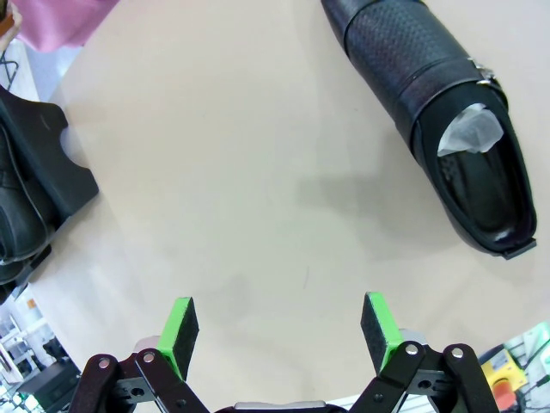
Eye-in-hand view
Answer this for the image: the surface at (174, 237) closer to the camera than the surface at (250, 125)? Yes or no?
No
distance from camera to the surface at (123, 344)? In centimetres, please.
48.7 cm
Distance from camera to the surface at (525, 366): does it exceed 80 cm? Yes or no?
No
between the surface at (468, 224) and the surface at (170, 216) which is further from camera
The surface at (170, 216)
the depth at the surface at (330, 369)? In centimetres, please.
35.0 cm
